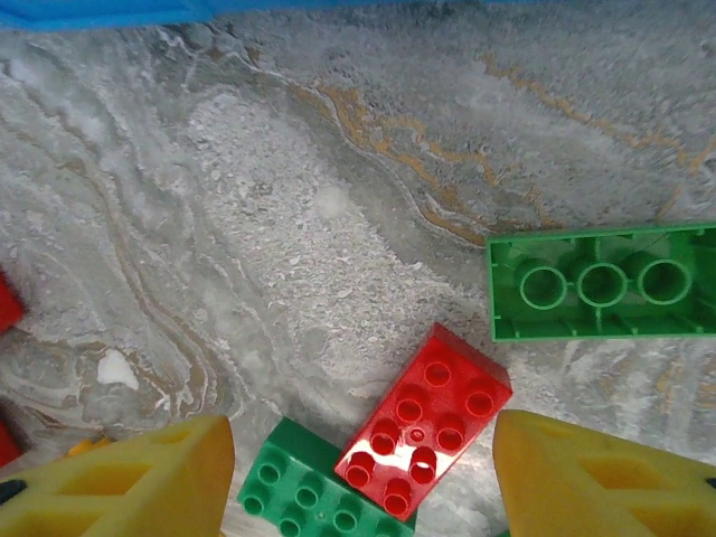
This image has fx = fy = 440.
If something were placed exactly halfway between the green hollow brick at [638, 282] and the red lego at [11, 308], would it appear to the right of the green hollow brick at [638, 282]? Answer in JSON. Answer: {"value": "no"}
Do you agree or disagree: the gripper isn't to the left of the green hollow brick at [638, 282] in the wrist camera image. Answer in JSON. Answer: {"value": "disagree"}
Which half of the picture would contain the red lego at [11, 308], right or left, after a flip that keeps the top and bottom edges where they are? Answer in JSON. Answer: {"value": "right"}
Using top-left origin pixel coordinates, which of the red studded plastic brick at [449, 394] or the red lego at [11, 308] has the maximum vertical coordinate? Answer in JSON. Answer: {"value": "the red studded plastic brick"}
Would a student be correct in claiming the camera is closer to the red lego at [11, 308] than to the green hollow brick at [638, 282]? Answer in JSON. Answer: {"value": "no"}
